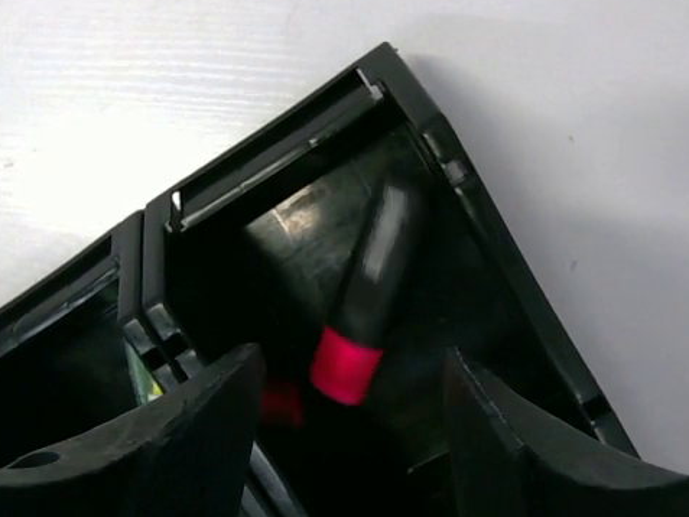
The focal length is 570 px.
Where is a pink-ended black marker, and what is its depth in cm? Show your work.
Location: (348, 354)
Edge pixels: (333, 399), (409, 180)
Span in the image = sqrt((409 - 333)^2 + (399 - 180)^2) = 232 px
Real span ≈ 9.9 cm
Distance from the camera = focal length * real span / span in the image = 570 * 9.9 / 232 = 24.3 cm
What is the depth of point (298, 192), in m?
0.256
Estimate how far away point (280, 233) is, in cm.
26.0
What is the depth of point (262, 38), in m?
0.248
